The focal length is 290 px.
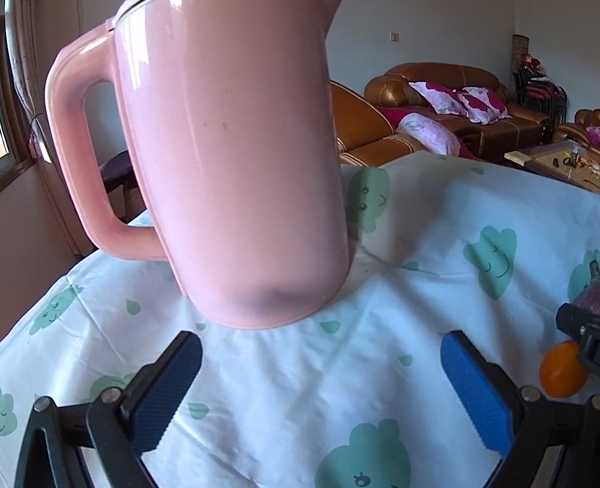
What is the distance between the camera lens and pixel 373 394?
0.440 feet

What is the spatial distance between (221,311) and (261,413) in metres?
0.075

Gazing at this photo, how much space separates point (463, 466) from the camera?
0.090 meters

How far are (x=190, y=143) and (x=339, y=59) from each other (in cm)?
242.0

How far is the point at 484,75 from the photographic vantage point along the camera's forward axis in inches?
91.57

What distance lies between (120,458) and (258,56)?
0.479 feet

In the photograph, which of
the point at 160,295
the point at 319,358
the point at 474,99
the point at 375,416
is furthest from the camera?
the point at 474,99

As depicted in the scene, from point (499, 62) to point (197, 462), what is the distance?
4.445m

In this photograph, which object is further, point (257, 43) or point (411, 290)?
point (411, 290)

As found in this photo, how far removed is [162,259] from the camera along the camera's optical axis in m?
0.195

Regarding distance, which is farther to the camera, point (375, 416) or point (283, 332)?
point (283, 332)

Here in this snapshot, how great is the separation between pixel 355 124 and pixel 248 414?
978 millimetres

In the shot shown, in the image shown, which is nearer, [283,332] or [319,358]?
[319,358]

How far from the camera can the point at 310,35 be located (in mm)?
117

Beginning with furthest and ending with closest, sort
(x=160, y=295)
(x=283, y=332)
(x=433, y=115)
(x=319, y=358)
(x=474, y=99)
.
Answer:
(x=474, y=99) > (x=433, y=115) > (x=160, y=295) > (x=283, y=332) > (x=319, y=358)

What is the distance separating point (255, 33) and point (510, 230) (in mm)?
214

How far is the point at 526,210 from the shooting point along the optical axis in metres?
0.172

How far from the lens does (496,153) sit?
1830 millimetres

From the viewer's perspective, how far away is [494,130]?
177.1 centimetres

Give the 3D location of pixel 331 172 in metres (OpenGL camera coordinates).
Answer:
(0.019, 0.044, -0.172)

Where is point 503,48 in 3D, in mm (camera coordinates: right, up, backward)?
(2683, 2720, -2475)

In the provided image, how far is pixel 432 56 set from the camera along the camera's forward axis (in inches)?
88.83

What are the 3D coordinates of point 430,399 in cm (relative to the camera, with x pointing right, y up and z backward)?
(6.7, -8.1, -12.3)
